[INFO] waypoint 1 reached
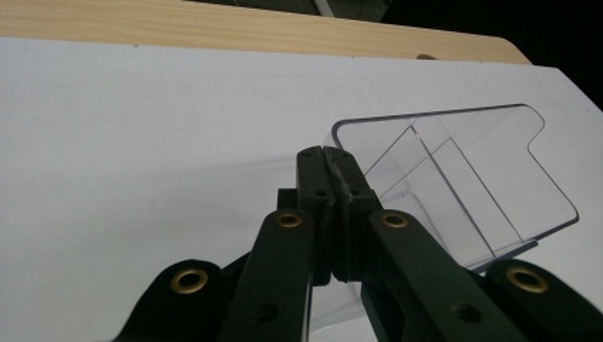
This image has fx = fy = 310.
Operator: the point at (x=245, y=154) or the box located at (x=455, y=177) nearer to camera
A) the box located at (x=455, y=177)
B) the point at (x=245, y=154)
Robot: B
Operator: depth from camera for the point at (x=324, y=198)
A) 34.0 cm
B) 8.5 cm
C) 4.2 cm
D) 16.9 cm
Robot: B
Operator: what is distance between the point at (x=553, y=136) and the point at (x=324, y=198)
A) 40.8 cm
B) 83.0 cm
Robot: A
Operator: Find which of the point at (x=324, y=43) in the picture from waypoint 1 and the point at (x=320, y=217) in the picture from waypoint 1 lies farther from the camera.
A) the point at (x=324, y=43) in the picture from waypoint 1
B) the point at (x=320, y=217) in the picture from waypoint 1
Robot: A
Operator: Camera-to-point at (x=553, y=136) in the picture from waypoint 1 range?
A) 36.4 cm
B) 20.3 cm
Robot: A
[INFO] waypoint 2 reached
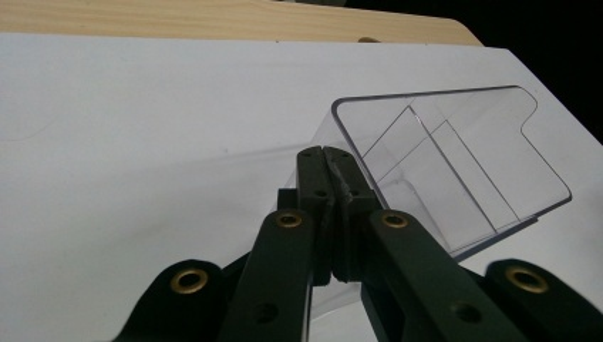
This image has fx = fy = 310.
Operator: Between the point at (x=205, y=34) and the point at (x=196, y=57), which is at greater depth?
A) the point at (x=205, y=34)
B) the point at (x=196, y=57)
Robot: A
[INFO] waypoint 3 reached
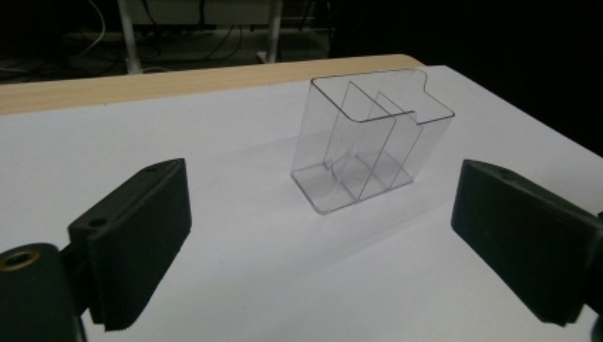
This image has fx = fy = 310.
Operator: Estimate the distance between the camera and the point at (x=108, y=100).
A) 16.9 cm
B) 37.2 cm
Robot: B
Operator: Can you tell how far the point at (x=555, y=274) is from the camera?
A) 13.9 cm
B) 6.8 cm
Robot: B
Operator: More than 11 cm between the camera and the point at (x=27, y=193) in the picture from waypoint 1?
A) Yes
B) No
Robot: A
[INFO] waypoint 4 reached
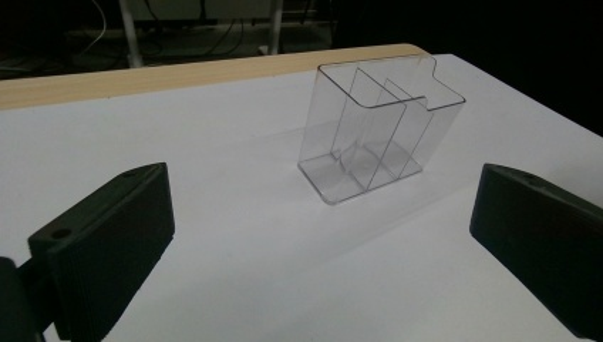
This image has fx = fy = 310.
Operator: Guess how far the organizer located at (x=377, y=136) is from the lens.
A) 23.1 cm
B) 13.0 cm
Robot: A
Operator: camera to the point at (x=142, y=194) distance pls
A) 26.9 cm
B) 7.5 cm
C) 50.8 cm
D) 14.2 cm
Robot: B
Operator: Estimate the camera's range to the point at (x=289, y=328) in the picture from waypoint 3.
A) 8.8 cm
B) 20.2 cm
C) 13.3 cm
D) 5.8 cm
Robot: B
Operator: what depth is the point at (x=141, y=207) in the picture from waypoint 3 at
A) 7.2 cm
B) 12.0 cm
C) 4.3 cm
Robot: A
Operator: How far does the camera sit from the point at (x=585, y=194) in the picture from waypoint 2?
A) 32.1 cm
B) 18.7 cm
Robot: A
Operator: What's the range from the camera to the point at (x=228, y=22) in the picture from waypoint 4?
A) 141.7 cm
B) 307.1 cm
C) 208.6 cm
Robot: C
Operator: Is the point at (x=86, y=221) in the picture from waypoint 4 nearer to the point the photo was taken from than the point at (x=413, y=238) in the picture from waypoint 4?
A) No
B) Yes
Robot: B
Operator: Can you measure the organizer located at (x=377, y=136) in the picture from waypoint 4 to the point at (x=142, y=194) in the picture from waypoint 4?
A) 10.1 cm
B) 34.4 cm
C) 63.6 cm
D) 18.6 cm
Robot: D
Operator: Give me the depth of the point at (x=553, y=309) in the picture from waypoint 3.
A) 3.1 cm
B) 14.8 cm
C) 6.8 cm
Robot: C
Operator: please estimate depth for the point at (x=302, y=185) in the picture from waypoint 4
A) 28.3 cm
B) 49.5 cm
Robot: A
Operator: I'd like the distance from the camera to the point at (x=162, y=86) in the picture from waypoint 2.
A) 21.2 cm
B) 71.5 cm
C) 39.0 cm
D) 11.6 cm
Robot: A
